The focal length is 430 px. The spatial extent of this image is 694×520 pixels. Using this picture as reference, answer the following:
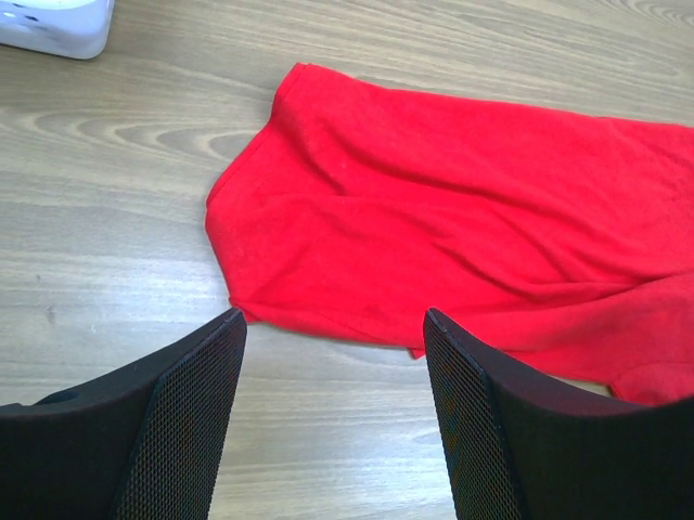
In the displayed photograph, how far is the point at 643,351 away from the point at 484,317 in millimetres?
161

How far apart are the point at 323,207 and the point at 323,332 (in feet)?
0.302

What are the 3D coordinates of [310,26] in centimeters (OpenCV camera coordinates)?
(-3.3, -20.1, 35.5)

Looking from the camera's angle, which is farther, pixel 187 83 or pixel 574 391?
pixel 187 83

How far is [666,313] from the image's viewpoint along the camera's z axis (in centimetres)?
38.1

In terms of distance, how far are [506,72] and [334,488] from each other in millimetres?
393

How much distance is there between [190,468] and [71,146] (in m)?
0.274

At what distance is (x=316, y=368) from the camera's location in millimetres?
305

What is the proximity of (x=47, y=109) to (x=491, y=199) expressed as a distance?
0.342 m

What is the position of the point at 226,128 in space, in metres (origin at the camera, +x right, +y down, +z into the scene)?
(-0.093, -0.103, 0.319)

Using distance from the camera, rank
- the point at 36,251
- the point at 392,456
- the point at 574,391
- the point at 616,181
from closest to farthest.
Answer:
the point at 574,391 → the point at 36,251 → the point at 392,456 → the point at 616,181

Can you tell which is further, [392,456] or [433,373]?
[392,456]

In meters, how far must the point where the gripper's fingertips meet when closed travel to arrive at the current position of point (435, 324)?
0.037

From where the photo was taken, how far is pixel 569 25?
0.440 m

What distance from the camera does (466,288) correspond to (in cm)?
34.5

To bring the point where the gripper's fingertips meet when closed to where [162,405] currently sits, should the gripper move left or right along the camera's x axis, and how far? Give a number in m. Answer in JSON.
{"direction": "left", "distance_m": 0.032}

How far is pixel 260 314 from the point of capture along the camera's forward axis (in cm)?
29.4

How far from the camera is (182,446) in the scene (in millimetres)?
95

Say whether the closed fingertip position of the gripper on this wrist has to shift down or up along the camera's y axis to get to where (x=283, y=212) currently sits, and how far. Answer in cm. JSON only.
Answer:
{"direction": "up", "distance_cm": 5.7}

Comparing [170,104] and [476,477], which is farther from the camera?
[170,104]

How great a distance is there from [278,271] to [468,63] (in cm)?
26.7

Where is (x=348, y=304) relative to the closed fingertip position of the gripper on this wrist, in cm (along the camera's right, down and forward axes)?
(0.5, 1.1, 16.7)

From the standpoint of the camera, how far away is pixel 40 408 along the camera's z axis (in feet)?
0.210

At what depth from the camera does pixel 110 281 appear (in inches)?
11.00

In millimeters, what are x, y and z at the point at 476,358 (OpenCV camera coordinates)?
(29, 21, 97)

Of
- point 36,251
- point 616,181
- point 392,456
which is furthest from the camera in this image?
point 616,181

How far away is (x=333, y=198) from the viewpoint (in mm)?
320
